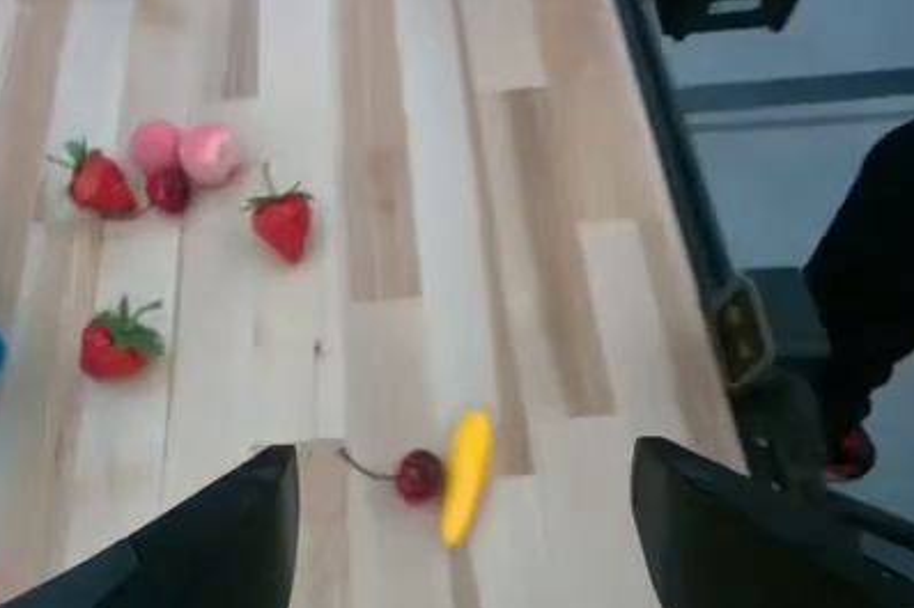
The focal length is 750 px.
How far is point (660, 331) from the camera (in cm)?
37.5
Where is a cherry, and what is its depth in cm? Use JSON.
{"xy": [419, 478], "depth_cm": 33.3}
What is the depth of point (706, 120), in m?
1.478
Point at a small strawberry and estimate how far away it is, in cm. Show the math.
Location: (281, 209)
Opposite edges: (251, 197), (309, 234)
Size in the image = √((309 - 251)² + (234 - 197)²) = 69 px
Physical size ≈ 3.6 cm
Distance = focal length × physical size / size in the image = 750 × 3.6 / 69 = 39.1 cm
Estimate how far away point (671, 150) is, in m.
0.424
